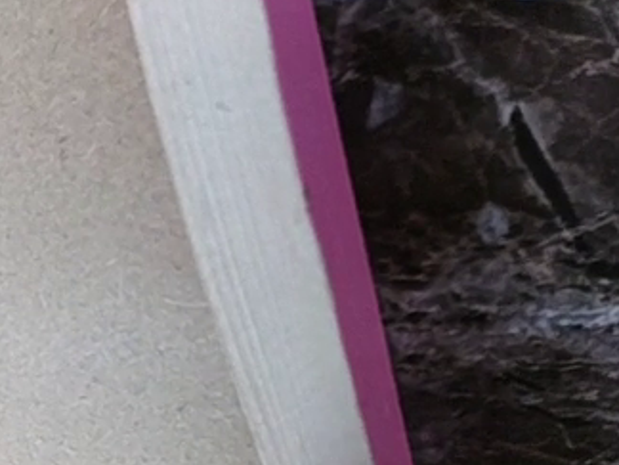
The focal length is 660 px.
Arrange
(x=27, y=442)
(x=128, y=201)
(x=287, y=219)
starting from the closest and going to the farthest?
1. (x=287, y=219)
2. (x=128, y=201)
3. (x=27, y=442)

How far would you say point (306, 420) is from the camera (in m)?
0.076

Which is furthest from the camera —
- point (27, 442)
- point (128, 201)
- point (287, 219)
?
point (27, 442)

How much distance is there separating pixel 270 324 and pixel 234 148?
0.065ft

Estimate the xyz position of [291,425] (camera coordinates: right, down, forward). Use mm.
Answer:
(-2, 23, 76)

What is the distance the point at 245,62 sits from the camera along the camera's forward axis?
0.064 meters

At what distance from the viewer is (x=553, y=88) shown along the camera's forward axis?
74 millimetres

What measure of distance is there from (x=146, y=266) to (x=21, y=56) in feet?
0.117

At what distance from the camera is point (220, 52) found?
6.4cm

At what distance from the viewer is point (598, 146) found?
0.074 m

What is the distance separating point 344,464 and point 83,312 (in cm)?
4.7

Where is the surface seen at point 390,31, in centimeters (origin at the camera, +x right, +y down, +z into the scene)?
(1.0, -2.4, 7.7)

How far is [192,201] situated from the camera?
7.0cm

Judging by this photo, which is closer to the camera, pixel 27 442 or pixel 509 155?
pixel 509 155

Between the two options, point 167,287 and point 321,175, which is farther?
point 167,287

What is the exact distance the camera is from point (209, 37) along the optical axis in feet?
0.209

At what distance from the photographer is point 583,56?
0.235 feet

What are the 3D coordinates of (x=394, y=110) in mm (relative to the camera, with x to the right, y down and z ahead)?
(10, -15, 80)

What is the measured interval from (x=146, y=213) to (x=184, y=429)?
0.035 m

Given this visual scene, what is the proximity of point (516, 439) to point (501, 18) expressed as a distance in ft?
0.195

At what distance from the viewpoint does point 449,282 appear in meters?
0.085
